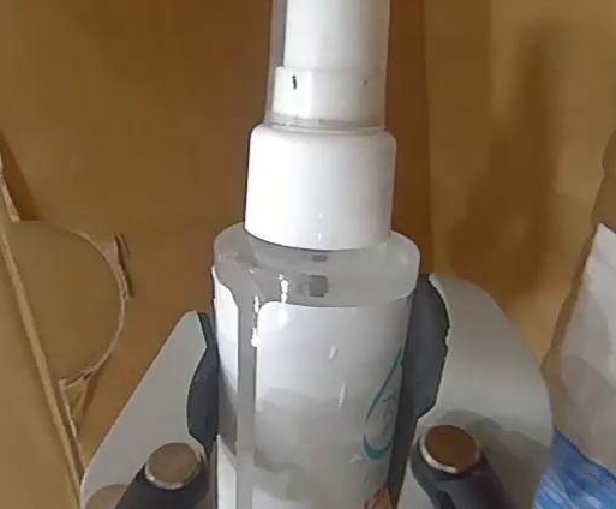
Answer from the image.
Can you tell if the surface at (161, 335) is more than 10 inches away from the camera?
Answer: No
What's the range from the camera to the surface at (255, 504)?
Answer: 4.5 inches
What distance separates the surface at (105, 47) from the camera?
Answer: 6.4 inches
